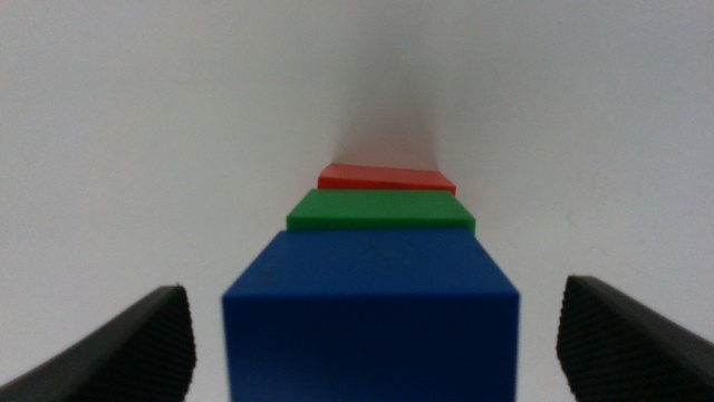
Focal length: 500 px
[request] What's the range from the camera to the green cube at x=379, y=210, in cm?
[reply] 15.8 centimeters
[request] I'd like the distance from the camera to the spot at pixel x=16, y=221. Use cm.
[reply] 23.7 centimeters
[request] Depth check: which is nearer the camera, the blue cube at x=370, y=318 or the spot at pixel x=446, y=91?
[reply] The blue cube at x=370, y=318
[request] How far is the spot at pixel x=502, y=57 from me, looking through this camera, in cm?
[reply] 22.0 centimeters
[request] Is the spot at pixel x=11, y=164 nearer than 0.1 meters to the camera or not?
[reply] No
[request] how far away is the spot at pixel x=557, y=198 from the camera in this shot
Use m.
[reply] 0.228 meters
